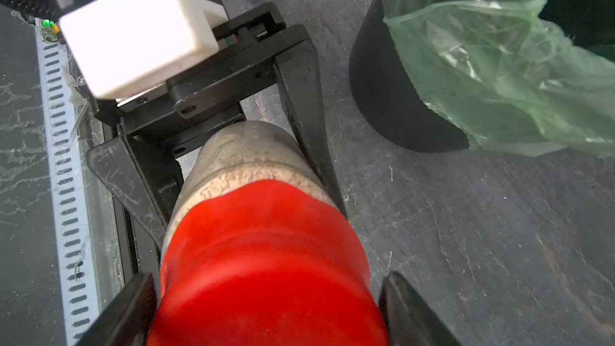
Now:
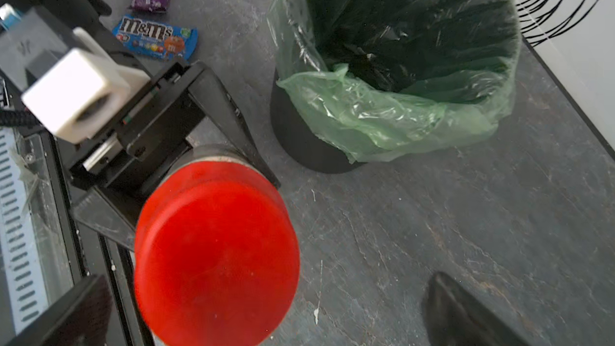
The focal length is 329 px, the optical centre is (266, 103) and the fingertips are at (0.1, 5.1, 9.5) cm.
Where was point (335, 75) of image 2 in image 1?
[523, 8]
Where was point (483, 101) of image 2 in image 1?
out of view
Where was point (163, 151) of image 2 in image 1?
[212, 112]
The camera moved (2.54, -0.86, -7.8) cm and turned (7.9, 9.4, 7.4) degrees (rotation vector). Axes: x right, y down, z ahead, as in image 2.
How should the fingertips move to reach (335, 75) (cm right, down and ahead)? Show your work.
In image 1: (523, 8)
Lens distortion: small
With the camera's turn undone = (523, 8) rotated by (-7.9, -9.4, -7.4) degrees = (430, 38)
Shift in x = 430 - 335 = 95 px
Pixels from centre = 430 - 266 = 164 px
Depth = (focal length * move right - pixels from centre * move ahead) / shift = (329 * 2.54 - 164 * (-7.8)) / 95 = (835.66 - (-1279.2)) / 95 = 2114.86 / 95 = 22.3 cm
Right of the camera = (x - centre x) * depth / focal length = (335 - 266) * 22.3 / 329 = 4.7 cm
Down from the camera = (y - centre y) * depth / focal length = (75 - 103) * 22.3 / 329 = -1.9 cm
Offset = (right, down, depth) - fingertips = (4.7, -1.9, 22.3) - (0.1, 5.1, 9.5) = (4.6, -7.0, 12.8) cm
Between the fingers? no
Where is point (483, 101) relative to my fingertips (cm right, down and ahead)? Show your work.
In image 1: out of view, so can't triangulate
Estimated depth: about 24.5 cm
Right of the camera = (x - centre x) * depth / focal length = (483 - 266) * 24.5 / 329 = 16.2 cm
Down from the camera = (y - centre y) * depth / focal length = (101 - 103) * 24.5 / 329 = -0.1 cm
Offset = (right, down, depth) - fingertips = (16.2, -0.1, 24.5) - (0.1, 5.1, 9.5) = (16.1, -5.2, 15.0) cm
Between the fingers? no
